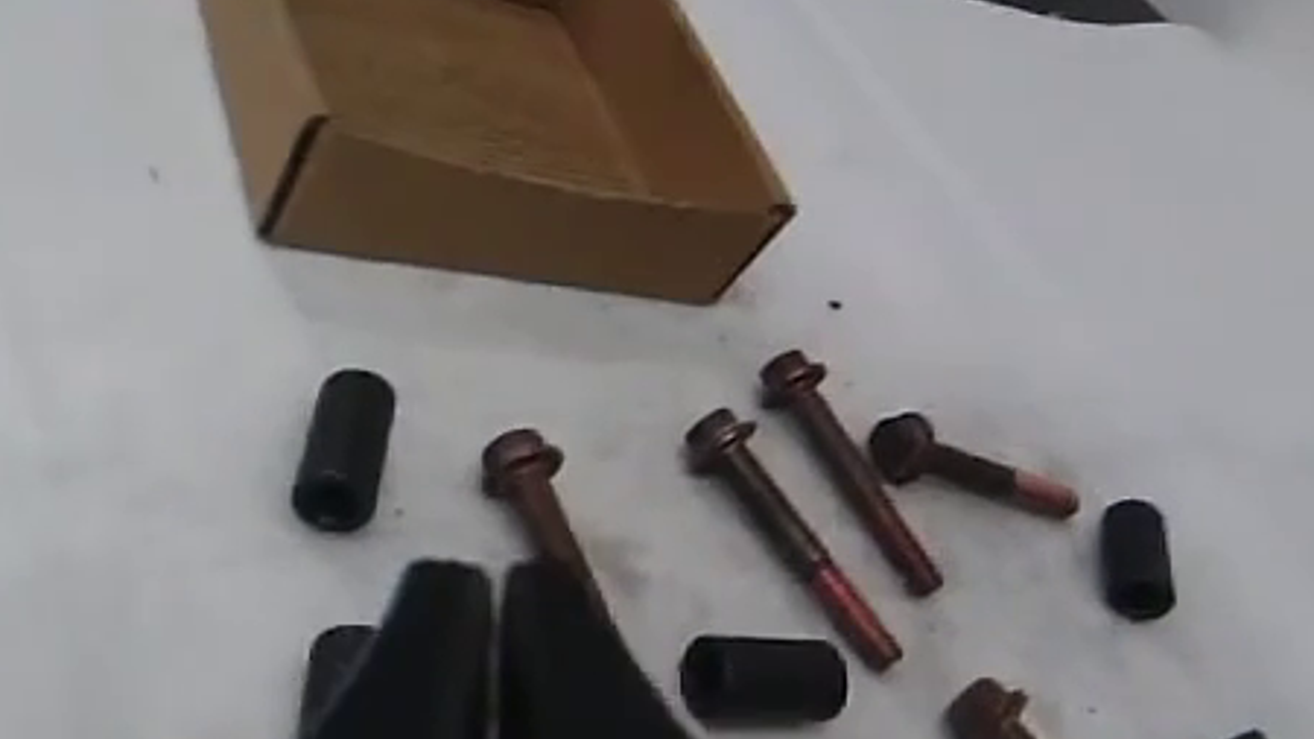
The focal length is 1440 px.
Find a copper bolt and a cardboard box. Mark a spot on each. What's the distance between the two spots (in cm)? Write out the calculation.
Copper bolt: pixel (906, 448), depth ≈ 40.2 cm
Cardboard box: pixel (465, 80), depth ≈ 46.3 cm
Gap across the image ≈ 16.6 cm
Depth gap = 46.3 - 40.2 = 6.1 cm
Total distance = √(gap across the image² + depth gap²) = √(16.6² + 6.1²) = 17.7 cm
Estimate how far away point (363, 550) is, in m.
0.30
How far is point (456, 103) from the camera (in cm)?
45.0
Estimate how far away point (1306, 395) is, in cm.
57.8
